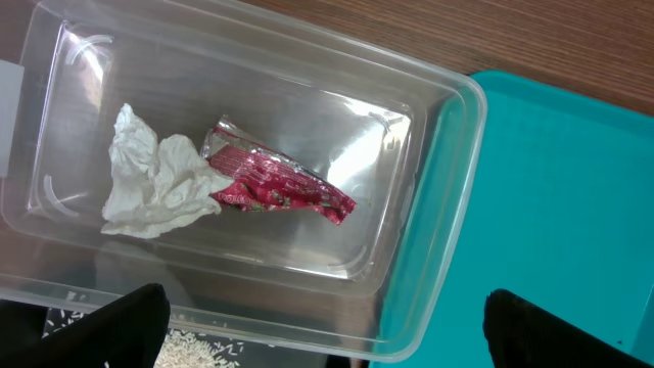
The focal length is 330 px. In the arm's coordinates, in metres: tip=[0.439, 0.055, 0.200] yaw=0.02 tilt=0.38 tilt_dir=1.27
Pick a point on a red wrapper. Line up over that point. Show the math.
Red wrapper: at (276, 185)
Spot straight below the gripper: (299, 207)
Gap right in the picture ~ -0.018 m
Gap up in the picture ~ 0.018 m
Picture right, in the arm's axes = (cos(yaw), sin(yaw)) = (cos(0.02), sin(0.02)) = (1.000, 0.020)
Picture up, in the arm's axes = (-sin(yaw), cos(yaw)) = (-0.020, 1.000)
Move = gap right * picture right + gap up * picture up = -0.018 * (1.000, 0.020) + 0.018 * (-0.020, 1.000) = (-0.018, 0.018) m
Goal = tip + move = (0.439, 0.055) + (-0.018, 0.018) = (0.421, 0.073) m
Distance to move = sqrt((-0.018)**2 + 0.018**2) = 0.025 m
Lined up to begin with (within 0.02 m)? 0.025 >= 0.02, so no
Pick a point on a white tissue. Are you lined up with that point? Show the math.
White tissue: at (167, 180)
Spot straight below the gripper: (299, 207)
Gap right in the picture ~ -0.096 m
Gap up in the picture ~ 0.023 m
Picture right, in the arm's axes = (cos(yaw), sin(yaw)) = (cos(0.02), sin(0.02)) = (1.000, 0.020)
Picture up, in the arm's axes = (-sin(yaw), cos(yaw)) = (-0.020, 1.000)
Move = gap right * picture right + gap up * picture up = -0.096 * (1.000, 0.020) + 0.023 * (-0.020, 1.000) = (-0.096, 0.021) m
Goal = tip + move = (0.439, 0.055) + (-0.096, 0.021) = (0.343, 0.076) m
Distance to move = sqrt((-0.096)**2 + 0.021**2) = 0.098 m
Lined up (within 0.02 m)? 0.098 >= 0.02, so no
